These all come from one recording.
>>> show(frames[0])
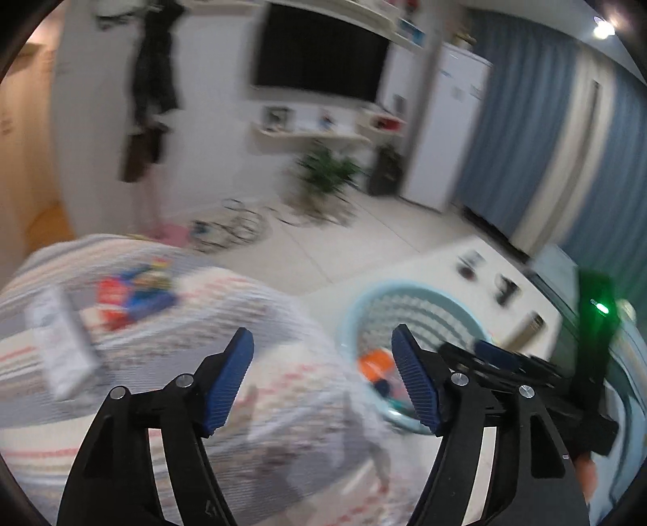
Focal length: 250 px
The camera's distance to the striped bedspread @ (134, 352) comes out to 16.9 cm.
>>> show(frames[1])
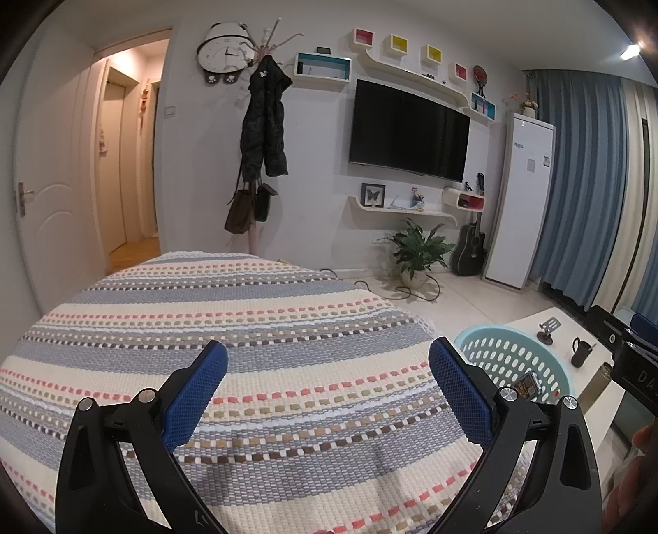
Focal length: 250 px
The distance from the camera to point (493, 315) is 167.1 cm.
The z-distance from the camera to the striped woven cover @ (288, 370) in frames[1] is 22.7 cm.
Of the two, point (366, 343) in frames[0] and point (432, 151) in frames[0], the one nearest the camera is point (366, 343) in frames[0].
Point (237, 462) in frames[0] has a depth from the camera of 13.1 cm.
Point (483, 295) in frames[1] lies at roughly 196.4 cm from the camera.
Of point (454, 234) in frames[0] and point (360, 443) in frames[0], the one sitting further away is point (454, 234) in frames[0].
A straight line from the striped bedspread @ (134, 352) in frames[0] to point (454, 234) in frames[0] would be 238.3 cm long.
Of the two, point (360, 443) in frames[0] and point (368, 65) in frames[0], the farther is point (368, 65) in frames[0].
